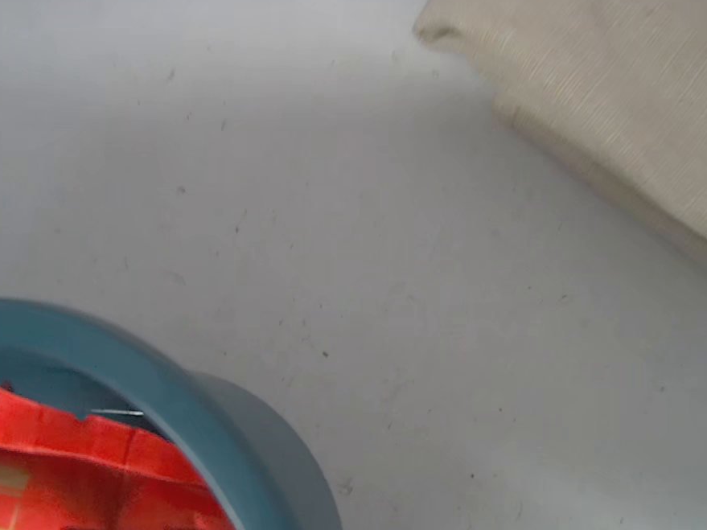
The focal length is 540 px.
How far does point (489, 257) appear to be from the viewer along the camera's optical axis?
17.9cm

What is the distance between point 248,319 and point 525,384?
9.3 centimetres

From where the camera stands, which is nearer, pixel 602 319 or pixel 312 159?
pixel 602 319

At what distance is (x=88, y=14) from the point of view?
22.6 centimetres

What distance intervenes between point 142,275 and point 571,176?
0.152 meters

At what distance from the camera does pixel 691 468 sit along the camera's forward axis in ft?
0.530

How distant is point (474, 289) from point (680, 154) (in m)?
0.062

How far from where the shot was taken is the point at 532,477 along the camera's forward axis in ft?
0.548

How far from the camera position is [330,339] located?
18.4cm

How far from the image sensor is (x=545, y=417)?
169 millimetres

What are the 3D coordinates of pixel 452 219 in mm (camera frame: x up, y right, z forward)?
(13, 31, 183)

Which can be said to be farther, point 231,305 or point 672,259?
point 231,305

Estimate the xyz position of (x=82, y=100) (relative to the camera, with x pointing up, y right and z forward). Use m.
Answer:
(0.065, -0.115, 0.219)

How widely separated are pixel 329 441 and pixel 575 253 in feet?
0.310

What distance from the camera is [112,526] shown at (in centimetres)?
9.9

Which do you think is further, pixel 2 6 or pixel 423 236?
pixel 2 6

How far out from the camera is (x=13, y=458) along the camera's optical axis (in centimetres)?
9.9

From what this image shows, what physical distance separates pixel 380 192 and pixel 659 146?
0.257ft

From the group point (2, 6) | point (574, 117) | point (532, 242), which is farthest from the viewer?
point (2, 6)

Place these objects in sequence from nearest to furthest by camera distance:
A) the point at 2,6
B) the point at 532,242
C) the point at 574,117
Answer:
1. the point at 574,117
2. the point at 532,242
3. the point at 2,6

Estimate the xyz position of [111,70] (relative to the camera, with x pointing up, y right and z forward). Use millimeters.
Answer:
(76, -102, 219)

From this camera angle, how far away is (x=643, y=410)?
0.543 ft

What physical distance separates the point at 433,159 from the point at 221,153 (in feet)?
0.256
